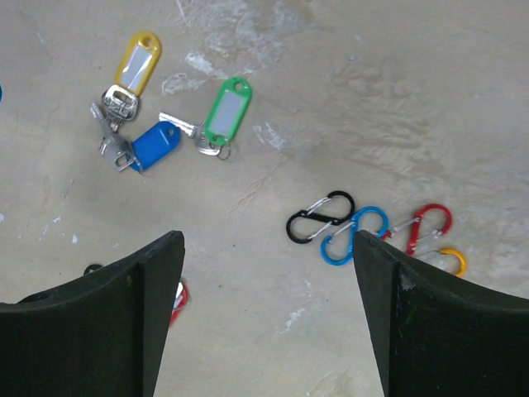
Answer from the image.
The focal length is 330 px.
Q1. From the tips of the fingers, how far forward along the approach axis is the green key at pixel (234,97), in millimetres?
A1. 116 millimetres or so.

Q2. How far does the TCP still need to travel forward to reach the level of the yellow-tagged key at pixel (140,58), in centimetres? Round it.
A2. Close to 14 centimetres.

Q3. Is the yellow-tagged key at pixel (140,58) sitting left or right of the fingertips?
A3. Left, judging by the image.

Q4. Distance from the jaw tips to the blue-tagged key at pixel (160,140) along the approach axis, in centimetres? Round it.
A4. It's 10 centimetres.

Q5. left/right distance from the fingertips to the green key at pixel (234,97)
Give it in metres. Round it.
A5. 0.02 metres left or so.

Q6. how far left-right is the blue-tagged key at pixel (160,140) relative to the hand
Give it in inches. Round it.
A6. 3 inches left, more or less.

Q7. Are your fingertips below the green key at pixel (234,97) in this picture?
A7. Yes.

